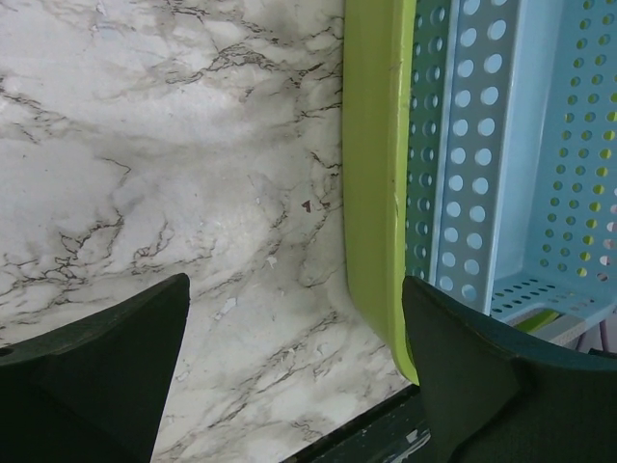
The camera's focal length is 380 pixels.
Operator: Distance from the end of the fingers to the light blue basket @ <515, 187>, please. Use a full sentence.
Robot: Measured at the fingertips, my distance to the light blue basket is 28.8 cm.
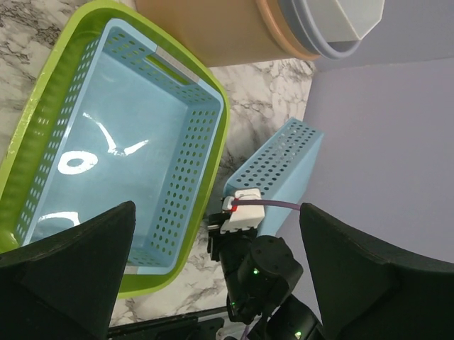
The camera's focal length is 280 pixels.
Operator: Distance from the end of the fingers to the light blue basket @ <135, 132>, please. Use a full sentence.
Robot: Measured at the fingertips, my distance to the light blue basket @ <135, 132> is 34.2 cm.
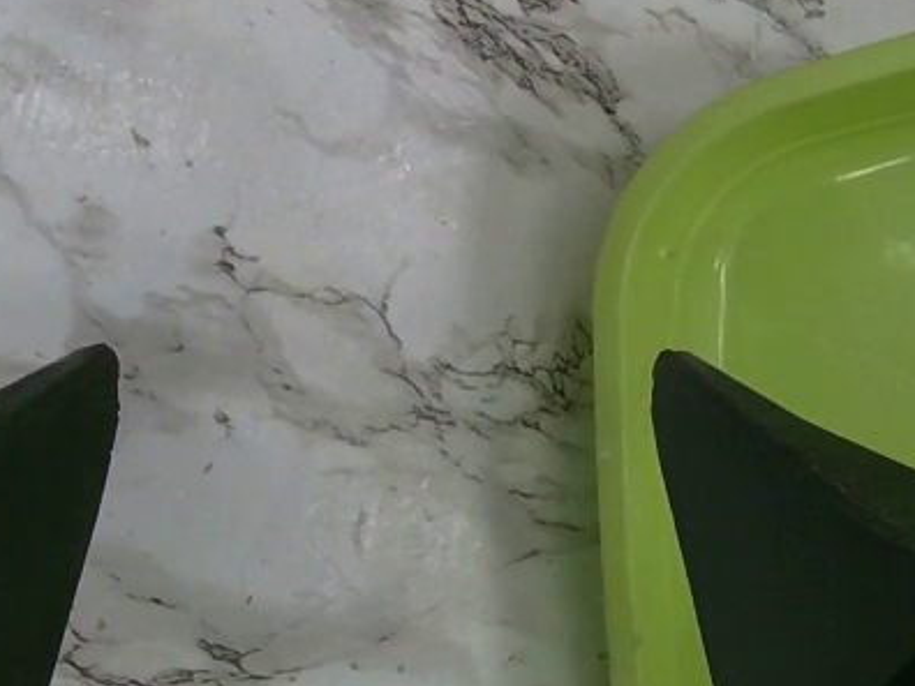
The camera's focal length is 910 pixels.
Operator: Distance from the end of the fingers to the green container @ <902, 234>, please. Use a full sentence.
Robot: Measured at the fingertips, my distance to the green container is 18.6 cm.
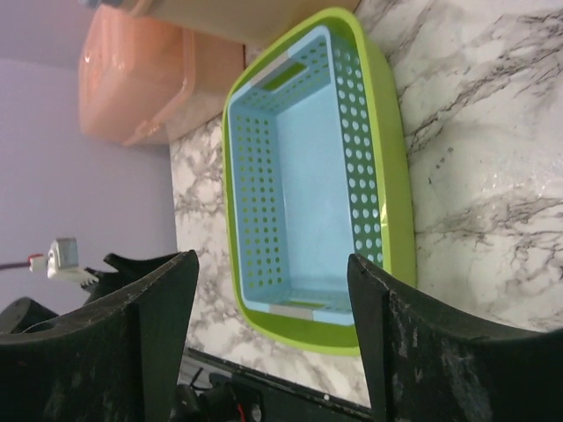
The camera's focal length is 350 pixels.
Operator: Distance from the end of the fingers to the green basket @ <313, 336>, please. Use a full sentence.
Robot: Measured at the fingertips, my distance to the green basket @ <313, 336> is 26.0 cm.
